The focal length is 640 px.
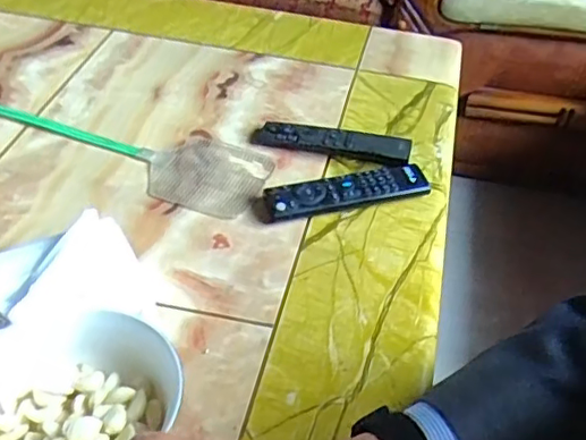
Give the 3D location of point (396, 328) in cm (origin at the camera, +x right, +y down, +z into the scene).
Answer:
(8.7, 9.2, 52.8)

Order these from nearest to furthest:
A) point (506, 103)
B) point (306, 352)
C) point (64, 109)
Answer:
point (306, 352) < point (64, 109) < point (506, 103)

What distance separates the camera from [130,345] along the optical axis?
44.7 cm

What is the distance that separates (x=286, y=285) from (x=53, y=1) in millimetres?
644

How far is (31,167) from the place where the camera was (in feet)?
2.22

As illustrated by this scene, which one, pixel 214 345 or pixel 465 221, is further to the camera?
pixel 465 221

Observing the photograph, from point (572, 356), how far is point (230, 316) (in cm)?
29.4

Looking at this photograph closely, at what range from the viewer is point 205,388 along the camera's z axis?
1.582 ft

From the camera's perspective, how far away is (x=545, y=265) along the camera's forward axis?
1.40 metres

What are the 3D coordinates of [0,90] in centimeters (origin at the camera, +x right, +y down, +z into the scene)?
(-32.2, -14.2, 76.8)

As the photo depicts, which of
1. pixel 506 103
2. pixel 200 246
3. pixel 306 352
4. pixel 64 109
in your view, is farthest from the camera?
pixel 506 103

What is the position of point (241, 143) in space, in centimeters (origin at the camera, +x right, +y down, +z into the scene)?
(-5.3, -8.1, 70.7)

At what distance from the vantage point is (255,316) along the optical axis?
53.6 centimetres

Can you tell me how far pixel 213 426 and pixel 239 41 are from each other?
22.49 inches

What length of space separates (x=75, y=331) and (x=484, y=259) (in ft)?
3.58

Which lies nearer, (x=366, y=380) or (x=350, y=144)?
(x=366, y=380)

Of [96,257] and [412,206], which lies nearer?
[96,257]

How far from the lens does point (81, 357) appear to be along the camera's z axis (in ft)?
1.50

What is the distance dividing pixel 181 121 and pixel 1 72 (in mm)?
227

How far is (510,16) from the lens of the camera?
1158 mm

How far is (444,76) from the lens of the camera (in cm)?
89.6

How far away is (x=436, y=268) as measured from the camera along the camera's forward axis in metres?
0.58

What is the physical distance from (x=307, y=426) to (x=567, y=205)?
43.92 inches
